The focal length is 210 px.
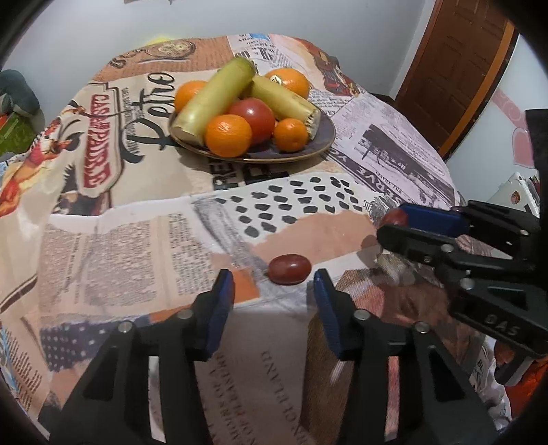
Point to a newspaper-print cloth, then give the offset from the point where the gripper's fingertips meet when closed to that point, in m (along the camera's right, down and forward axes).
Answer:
[137, 223], offset (-0.112, -0.033, 0.015)

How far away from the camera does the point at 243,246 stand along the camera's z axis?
15.1 cm

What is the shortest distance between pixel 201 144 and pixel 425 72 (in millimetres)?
2197

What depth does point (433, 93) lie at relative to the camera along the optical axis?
4.034ft

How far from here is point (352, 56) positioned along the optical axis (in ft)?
4.017

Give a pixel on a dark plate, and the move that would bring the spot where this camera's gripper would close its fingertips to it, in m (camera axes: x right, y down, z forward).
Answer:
(322, 135), offset (0.055, -0.132, 0.092)

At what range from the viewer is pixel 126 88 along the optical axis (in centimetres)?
26.1

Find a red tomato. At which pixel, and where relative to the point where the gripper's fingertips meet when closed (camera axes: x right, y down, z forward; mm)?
(253, 118), offset (-18, -126, 41)

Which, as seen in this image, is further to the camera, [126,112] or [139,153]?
[126,112]

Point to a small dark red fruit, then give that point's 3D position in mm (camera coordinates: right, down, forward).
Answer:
[289,269], at (9, 31, 130)

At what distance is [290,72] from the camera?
0.225m

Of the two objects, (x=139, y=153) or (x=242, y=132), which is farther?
(x=139, y=153)

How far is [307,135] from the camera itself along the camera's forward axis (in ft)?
0.629

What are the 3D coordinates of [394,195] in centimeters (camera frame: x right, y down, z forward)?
(13.8, -2.9, 21.4)

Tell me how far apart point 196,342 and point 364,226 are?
16.3 centimetres

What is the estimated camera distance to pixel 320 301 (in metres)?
0.100

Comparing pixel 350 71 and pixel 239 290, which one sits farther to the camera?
pixel 350 71

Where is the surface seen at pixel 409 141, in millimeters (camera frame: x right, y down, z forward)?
(230, -135, 288)

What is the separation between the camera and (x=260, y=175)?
19.0 centimetres

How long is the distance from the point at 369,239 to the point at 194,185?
16.0cm

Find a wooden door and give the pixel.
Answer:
(456, 68)

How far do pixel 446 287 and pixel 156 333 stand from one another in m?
0.129
